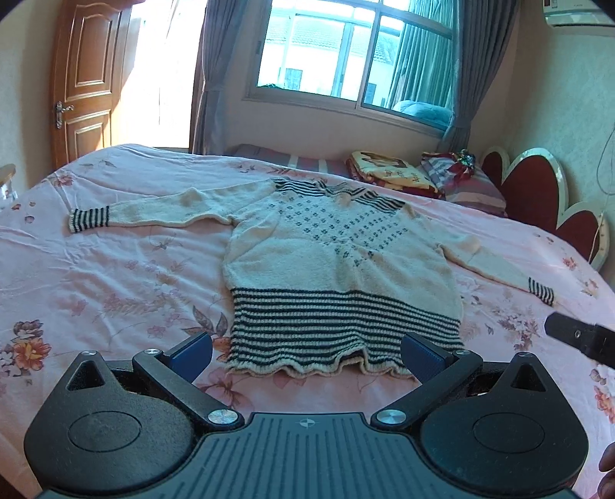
Between the striped cuff near x=89, y=219 and the surface at x=124, y=181, the lens is nearest to the striped cuff near x=89, y=219.
The pink flowered bed near x=96, y=276 is at a depth of 12.7 inches.
The surface at x=443, y=171 and the surface at x=400, y=310 differ in depth, and the closer of them is the surface at x=400, y=310.
From where the picture was taken, the surface at x=266, y=389 is about 10.2 inches away.
Out of the surface at x=549, y=276 and the sweater near x=338, y=269, closest to the camera is the sweater near x=338, y=269.
